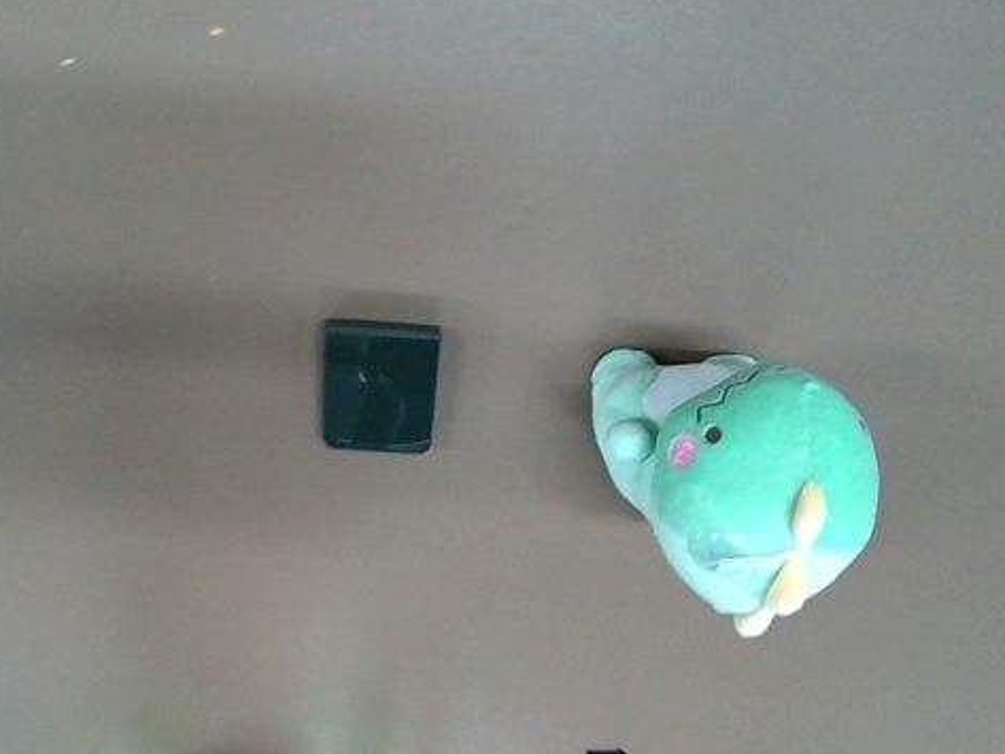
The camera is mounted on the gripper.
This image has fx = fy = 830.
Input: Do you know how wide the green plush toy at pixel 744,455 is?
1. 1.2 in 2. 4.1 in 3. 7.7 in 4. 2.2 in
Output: 2
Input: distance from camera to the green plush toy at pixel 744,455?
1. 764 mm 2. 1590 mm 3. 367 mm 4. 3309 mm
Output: 3
